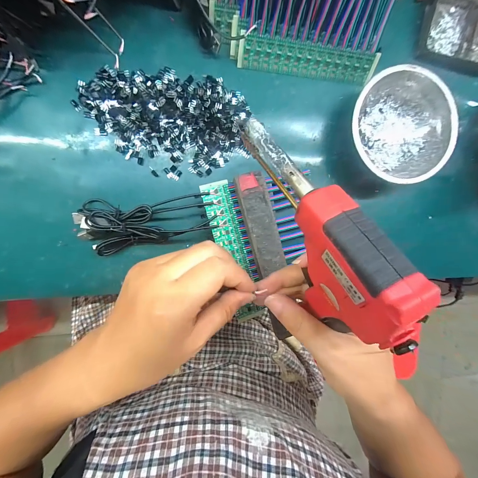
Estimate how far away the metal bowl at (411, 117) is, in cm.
27.1
